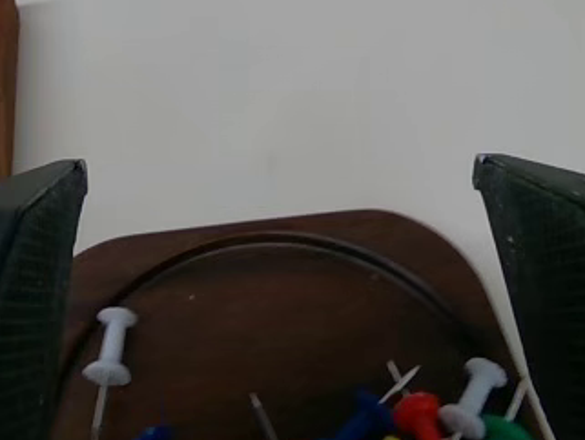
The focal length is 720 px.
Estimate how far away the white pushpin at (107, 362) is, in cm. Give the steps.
Real size: about 2.4 cm
Edges: (99, 439), (114, 307)
Apparent size = sqrt((114 - 99)^2 + (439 - 307)^2) = 133 px
Depth = focal length * real size / apparent size = 720 * 2.4 / 133 = 13.0 cm
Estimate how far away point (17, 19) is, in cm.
20.2
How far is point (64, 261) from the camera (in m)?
0.09
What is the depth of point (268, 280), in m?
0.15
